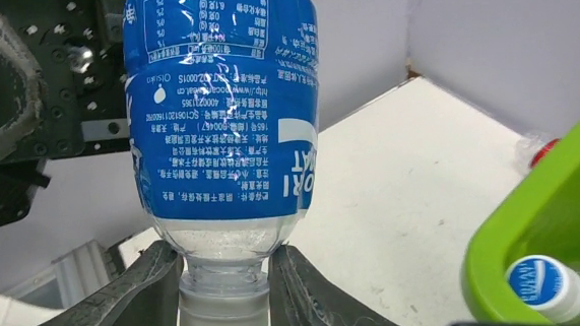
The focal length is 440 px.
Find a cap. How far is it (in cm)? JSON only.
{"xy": [549, 286], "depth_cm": 21.5}
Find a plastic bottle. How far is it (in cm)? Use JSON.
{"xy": [219, 19], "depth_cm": 10.9}
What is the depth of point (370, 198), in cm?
75.0
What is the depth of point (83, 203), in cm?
79.0
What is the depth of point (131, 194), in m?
0.828
